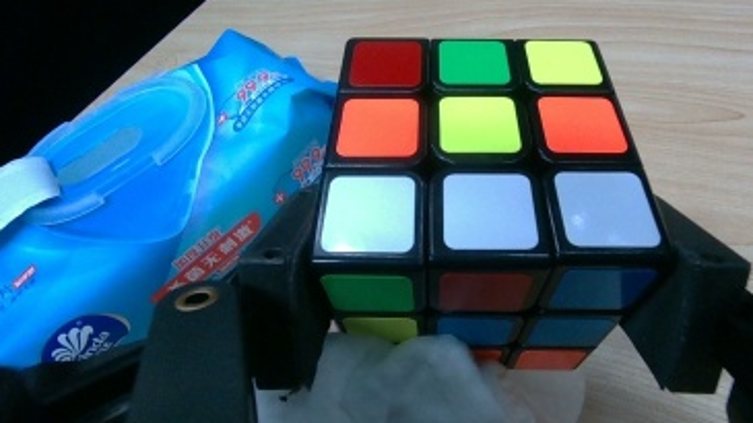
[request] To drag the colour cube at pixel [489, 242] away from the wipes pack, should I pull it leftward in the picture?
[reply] No
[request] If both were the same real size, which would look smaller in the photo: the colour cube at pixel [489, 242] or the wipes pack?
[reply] The wipes pack
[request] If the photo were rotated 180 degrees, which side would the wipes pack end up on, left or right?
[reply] Right
